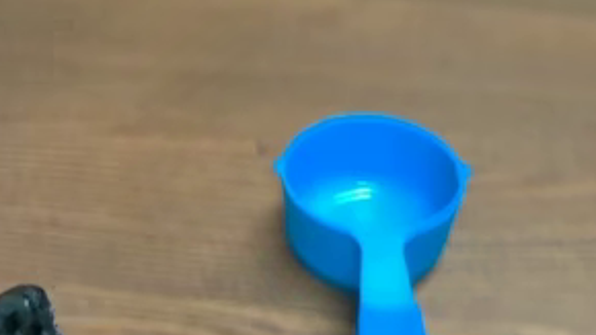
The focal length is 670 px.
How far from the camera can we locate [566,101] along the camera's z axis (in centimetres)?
45.7

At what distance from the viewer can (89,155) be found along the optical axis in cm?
40.0

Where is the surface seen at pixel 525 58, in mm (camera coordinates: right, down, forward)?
(179, -85, 505)

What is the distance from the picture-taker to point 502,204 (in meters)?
0.371

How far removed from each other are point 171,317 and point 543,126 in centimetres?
26.5

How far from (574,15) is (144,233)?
42.8cm

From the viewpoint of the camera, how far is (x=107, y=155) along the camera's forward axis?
400 millimetres

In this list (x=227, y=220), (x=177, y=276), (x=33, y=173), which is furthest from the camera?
(x=33, y=173)

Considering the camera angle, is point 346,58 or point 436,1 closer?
point 346,58

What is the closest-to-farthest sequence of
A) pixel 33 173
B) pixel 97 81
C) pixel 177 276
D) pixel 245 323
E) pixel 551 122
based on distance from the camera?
1. pixel 245 323
2. pixel 177 276
3. pixel 33 173
4. pixel 551 122
5. pixel 97 81

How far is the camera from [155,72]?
474mm

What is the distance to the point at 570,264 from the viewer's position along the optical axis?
1.095ft

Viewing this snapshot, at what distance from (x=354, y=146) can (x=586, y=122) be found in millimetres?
185

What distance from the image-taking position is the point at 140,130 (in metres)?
0.421

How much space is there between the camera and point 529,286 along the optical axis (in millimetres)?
323

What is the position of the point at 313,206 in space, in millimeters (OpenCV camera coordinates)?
(9, 19, 353)

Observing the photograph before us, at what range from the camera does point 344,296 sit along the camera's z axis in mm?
319

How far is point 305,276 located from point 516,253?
0.109 meters

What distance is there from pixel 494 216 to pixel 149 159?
19.8 cm

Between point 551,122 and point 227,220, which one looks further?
point 551,122

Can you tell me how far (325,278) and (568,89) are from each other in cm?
26.4

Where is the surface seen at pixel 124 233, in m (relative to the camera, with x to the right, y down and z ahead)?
(-0.084, 0.031, 0.351)

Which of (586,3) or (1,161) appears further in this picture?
(586,3)
